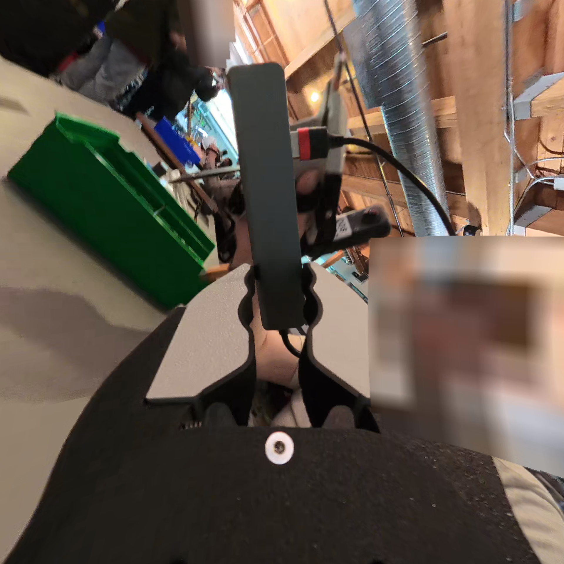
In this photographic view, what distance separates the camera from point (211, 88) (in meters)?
2.751

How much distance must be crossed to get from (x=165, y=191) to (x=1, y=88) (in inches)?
11.21

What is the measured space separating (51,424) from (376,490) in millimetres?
243

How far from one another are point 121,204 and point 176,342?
333mm

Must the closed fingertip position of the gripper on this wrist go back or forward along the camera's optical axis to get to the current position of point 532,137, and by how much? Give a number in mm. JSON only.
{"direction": "forward", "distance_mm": 2034}

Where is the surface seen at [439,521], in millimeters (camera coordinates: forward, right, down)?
(40, 27, 41)

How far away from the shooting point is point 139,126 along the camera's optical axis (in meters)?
1.541

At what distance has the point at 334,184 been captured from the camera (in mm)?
213

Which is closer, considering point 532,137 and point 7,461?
point 7,461

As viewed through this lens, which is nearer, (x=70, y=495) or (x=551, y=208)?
(x=70, y=495)

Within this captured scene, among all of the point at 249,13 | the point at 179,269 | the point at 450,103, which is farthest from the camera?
the point at 249,13

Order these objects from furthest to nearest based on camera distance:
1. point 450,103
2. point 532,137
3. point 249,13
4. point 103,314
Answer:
point 249,13 → point 450,103 → point 532,137 → point 103,314

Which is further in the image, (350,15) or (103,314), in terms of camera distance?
(350,15)

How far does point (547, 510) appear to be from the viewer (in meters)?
0.259

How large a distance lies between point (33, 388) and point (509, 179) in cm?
334.2

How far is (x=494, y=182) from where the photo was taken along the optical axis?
2.279m

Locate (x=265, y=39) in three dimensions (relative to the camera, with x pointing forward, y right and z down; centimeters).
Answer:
(463.1, -31.3, -475.1)

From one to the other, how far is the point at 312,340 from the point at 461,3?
107.23 inches

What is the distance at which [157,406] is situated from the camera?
6.0 centimetres

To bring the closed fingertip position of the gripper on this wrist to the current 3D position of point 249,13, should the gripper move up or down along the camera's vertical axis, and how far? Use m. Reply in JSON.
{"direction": "up", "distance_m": 5.123}

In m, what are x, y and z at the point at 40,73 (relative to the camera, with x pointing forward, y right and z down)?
(1.003, -1.023, -0.884)

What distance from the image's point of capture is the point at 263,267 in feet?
0.455

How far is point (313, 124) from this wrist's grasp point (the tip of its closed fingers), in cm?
15.3

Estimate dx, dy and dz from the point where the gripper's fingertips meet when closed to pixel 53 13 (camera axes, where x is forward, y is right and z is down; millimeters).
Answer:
(802, -913, -1063)

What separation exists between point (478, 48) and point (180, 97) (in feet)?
8.965

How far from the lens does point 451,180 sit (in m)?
3.283

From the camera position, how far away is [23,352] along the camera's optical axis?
0.191 meters
